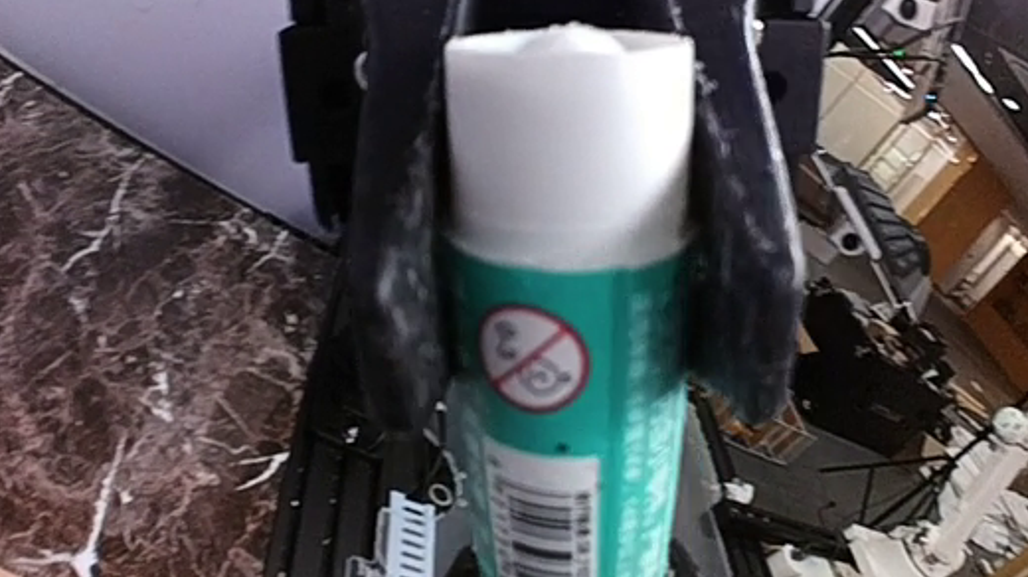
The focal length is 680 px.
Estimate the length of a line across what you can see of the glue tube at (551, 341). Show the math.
Actual size ≈ 1.9 cm
Edge pixels: (459, 341), (679, 341)
Apparent size = 679 − 459 = 220 px
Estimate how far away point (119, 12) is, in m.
0.599
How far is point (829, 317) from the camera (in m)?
3.440
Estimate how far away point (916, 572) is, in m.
0.748
